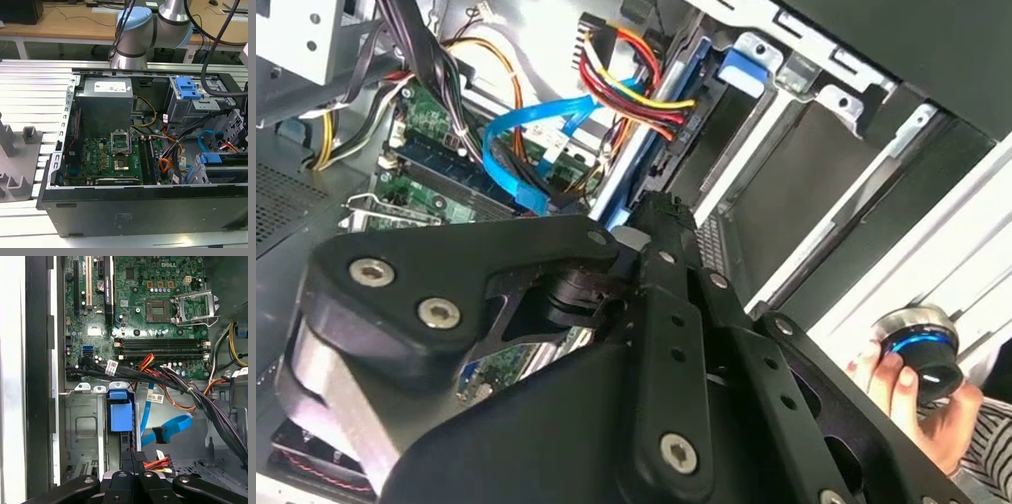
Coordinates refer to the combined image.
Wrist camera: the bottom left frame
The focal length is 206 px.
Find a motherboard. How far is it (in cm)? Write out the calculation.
Pixel: (161, 302)
Edges: (65, 317), (209, 317)
Apparent size = 209 - 65 = 144 px
True size ~ 23.4 cm
Distance = focal length * true size / apparent size = 206 * 23.4 / 144 = 33.5 cm
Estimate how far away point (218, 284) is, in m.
0.329
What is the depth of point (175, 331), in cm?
35.1
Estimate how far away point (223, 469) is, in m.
0.321
